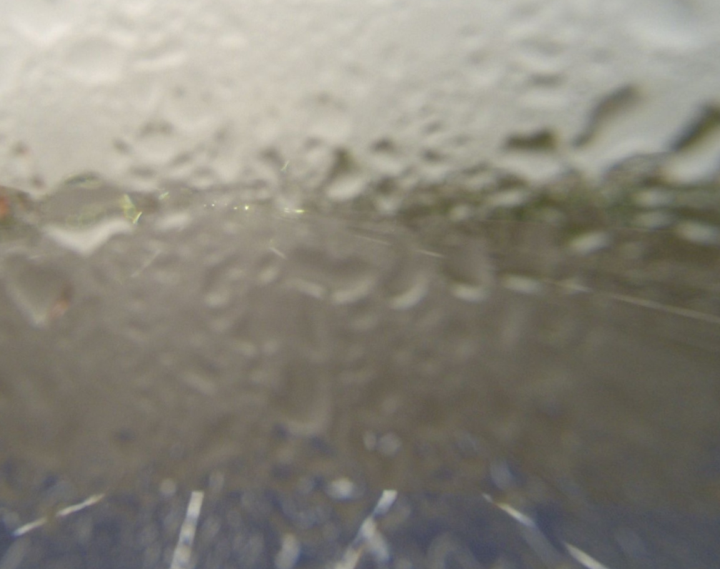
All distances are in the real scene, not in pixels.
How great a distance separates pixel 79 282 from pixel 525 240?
9705mm

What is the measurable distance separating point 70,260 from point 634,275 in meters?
13.4

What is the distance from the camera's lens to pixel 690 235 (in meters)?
10.4

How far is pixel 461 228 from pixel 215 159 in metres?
14.0

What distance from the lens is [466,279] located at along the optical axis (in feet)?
40.1

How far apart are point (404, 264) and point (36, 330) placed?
9.34 meters

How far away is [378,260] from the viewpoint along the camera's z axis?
15260 mm

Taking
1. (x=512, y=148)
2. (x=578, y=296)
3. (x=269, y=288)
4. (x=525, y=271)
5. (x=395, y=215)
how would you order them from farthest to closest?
(x=395, y=215) > (x=525, y=271) > (x=578, y=296) > (x=269, y=288) > (x=512, y=148)

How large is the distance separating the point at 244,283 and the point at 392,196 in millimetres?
16363

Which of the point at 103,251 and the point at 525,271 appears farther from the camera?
the point at 103,251

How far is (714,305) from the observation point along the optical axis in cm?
916

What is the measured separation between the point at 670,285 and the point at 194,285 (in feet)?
24.7

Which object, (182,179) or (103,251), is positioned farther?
(103,251)

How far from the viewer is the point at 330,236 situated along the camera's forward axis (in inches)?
961

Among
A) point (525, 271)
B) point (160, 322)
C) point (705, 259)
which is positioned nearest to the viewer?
point (160, 322)

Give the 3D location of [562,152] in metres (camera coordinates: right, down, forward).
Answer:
(0.89, -0.64, 3.00)

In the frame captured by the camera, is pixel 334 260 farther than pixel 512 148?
Yes

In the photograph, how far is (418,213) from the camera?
20.6 metres

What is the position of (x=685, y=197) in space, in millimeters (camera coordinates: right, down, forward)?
(5026, -1542, 11121)

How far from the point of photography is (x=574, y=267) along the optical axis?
39.7 feet

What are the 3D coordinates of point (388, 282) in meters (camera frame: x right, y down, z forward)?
(0.36, -0.07, 11.59)

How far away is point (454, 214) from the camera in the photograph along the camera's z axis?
17.7 m

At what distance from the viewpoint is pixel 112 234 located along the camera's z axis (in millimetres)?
27406
